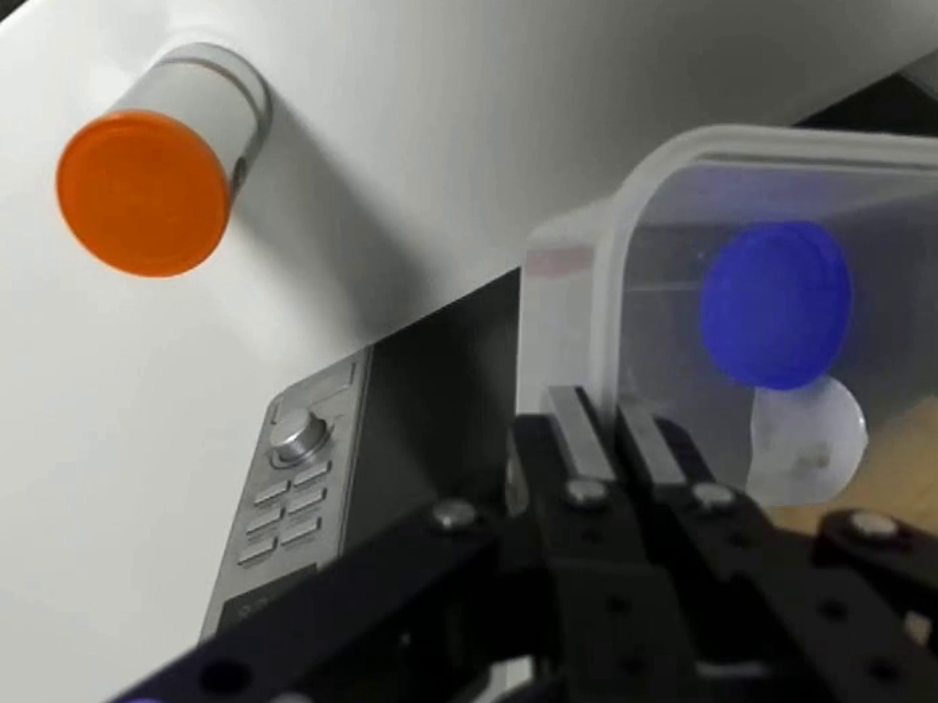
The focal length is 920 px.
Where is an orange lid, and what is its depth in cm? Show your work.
Pixel: (145, 193)
Opposite edges: (63, 152), (222, 232)
Size in the image = sqrt((222 - 63)^2 + (232 - 152)^2) = 178 px
Physical size: about 7.5 cm
Distance = focal length * physical size / size in the image = 920 * 7.5 / 178 = 38.8 cm
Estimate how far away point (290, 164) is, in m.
0.530
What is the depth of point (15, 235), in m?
0.567
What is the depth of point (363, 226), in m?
0.546
